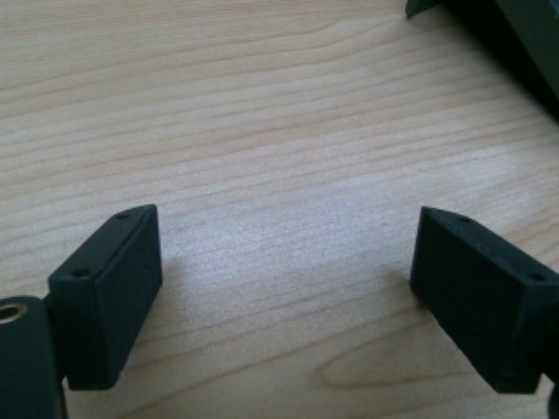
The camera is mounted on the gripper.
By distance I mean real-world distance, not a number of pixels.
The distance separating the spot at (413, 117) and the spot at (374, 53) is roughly 36 millimetres.
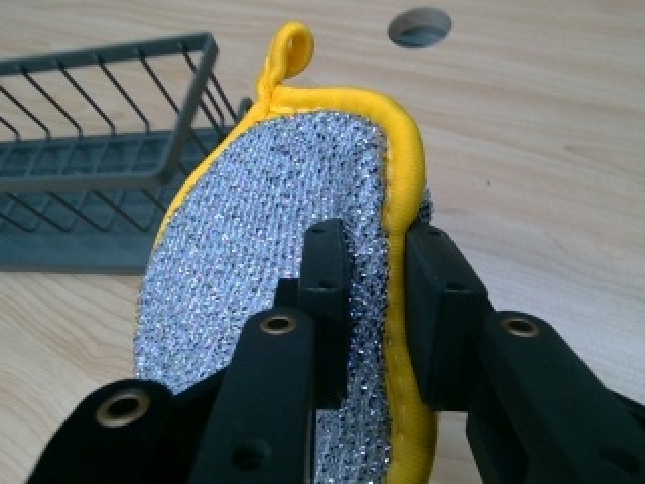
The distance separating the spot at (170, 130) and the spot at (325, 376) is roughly 285 millimetres.
